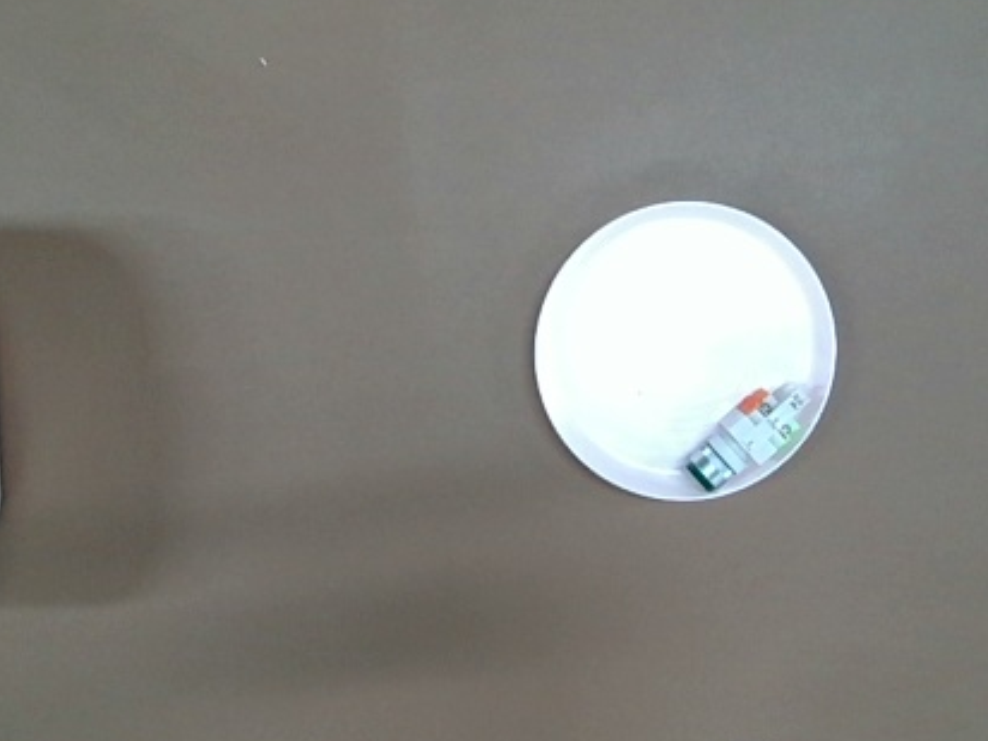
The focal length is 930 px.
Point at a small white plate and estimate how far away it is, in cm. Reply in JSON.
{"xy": [687, 308], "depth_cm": 58.0}
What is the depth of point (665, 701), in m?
0.62
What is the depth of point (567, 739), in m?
0.63
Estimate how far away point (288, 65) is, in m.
0.58
